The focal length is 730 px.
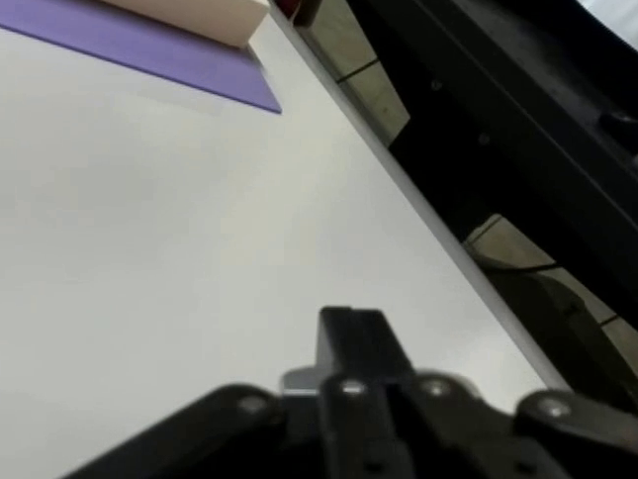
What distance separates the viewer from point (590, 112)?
441 millimetres

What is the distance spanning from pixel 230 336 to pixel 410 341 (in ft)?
0.262

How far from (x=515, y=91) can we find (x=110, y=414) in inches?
13.29

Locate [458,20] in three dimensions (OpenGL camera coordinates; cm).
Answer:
(8.4, 13.5, -47.2)

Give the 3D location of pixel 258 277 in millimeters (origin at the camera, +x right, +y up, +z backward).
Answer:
(-21, -13, -244)

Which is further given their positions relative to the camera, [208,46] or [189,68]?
[208,46]

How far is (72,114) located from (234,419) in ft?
0.581

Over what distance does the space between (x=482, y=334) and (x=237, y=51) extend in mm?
190

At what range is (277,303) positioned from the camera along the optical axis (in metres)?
0.239

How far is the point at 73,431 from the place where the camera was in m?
0.158

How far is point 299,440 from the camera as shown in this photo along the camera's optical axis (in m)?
0.122

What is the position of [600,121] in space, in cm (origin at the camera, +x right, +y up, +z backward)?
(15.3, 6.4, -42.7)

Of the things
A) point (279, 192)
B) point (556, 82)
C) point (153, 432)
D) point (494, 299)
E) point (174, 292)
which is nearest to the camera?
point (153, 432)

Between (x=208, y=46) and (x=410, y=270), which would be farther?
(x=208, y=46)

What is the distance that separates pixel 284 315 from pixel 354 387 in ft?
0.356

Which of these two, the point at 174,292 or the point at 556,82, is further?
the point at 556,82

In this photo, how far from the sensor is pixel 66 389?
0.545 ft

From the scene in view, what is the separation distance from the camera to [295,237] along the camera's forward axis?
0.277 m

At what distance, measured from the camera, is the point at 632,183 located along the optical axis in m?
0.383

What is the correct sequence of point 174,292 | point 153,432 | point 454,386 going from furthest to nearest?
point 174,292, point 454,386, point 153,432

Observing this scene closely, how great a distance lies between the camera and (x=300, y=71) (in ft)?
1.358

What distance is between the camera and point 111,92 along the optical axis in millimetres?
283

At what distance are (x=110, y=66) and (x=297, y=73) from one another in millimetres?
136
